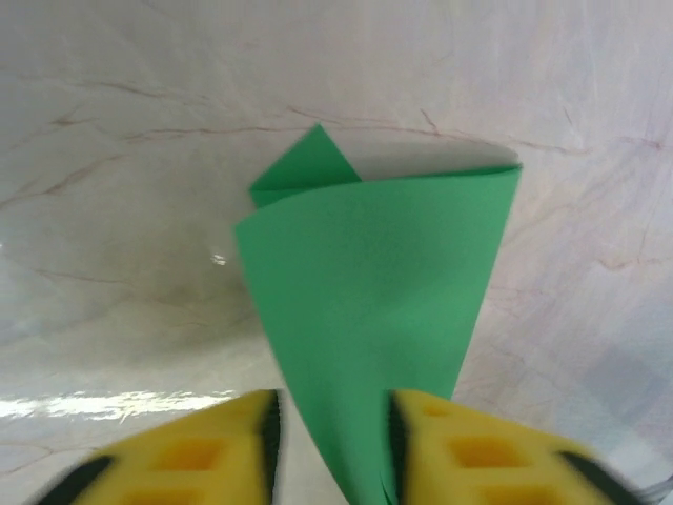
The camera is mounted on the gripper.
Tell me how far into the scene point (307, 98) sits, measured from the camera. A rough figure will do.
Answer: I'd say 8 centimeters.
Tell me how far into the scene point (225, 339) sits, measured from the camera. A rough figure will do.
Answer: I'd say 10 centimeters.
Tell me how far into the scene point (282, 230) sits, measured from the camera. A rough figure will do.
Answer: I'd say 9 centimeters.
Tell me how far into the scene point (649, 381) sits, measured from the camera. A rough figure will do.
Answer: I'd say 27 centimeters.
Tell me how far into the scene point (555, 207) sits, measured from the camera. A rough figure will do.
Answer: I'd say 13 centimeters.
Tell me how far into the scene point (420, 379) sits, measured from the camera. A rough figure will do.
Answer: I'd say 15 centimeters.
